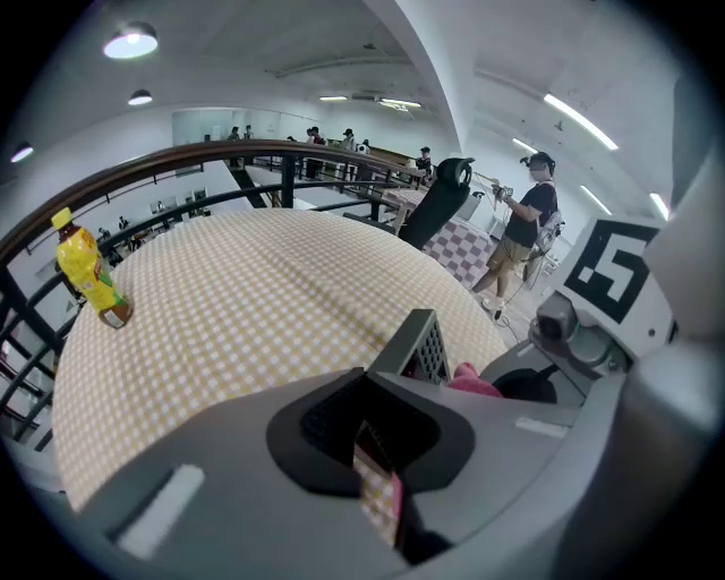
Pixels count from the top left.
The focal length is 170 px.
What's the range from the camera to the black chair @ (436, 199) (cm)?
The distance between the lens and the black chair @ (436, 199) is 82.0 cm.
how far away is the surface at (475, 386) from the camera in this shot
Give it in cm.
Relative to the camera, the surface at (475, 386) sits at a depth of 9.2 cm.
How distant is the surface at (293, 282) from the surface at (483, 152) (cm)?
In the real scene, the surface at (483, 152) and the surface at (293, 282) are separated by 717.1 cm, point to point.
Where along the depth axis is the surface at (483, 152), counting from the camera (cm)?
The surface at (483, 152) sits 407.9 cm from the camera.
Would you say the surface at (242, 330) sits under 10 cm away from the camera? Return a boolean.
False
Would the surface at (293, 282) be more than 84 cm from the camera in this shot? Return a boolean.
False
